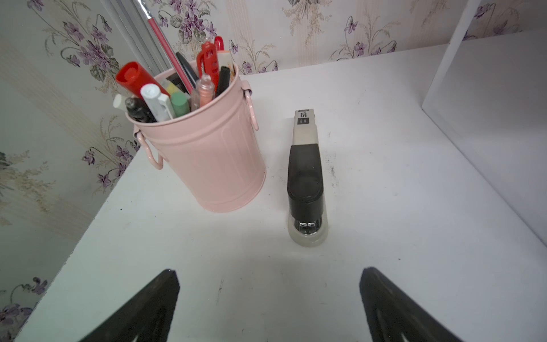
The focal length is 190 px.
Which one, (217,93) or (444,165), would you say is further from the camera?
(444,165)

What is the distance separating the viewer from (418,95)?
0.269 metres

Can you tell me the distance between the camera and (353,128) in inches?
9.99

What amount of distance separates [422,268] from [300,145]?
132 mm

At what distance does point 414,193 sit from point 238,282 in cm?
18.1

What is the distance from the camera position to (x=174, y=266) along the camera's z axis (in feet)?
0.604

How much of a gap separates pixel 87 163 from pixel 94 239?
137 millimetres

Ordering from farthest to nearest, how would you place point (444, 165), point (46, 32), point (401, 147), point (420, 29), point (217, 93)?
point (420, 29) → point (46, 32) → point (401, 147) → point (444, 165) → point (217, 93)

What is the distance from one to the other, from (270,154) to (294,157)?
8.6 cm

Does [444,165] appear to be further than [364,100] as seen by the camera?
No

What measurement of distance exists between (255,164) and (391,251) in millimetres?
140

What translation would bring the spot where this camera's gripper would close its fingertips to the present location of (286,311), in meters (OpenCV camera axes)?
(0.013, 0.052, 0.052)

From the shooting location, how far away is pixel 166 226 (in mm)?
215

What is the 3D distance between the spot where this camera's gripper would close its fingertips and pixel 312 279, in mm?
78

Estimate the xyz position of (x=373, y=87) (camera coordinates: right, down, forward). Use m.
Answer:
(0.161, -0.118, 0.300)

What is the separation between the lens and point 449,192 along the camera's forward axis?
0.586ft

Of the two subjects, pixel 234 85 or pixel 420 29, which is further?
pixel 420 29

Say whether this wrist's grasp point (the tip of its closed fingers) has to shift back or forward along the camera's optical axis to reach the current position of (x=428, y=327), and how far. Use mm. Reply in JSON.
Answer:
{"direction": "back", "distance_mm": 36}

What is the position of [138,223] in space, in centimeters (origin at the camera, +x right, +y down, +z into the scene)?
(-15.4, 6.0, 22.4)

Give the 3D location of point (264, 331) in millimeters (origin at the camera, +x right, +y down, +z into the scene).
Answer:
(-4, 113, 142)

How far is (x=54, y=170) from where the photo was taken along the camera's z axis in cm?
25.6

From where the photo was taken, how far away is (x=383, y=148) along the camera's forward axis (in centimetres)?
22.4

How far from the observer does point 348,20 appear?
354mm

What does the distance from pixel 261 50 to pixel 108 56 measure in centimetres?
27.3

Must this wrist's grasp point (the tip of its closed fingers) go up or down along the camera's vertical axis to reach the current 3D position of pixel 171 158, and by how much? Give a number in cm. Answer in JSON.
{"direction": "up", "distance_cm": 5.8}

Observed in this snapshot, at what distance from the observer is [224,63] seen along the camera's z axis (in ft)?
0.494

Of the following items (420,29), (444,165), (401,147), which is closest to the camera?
(444,165)
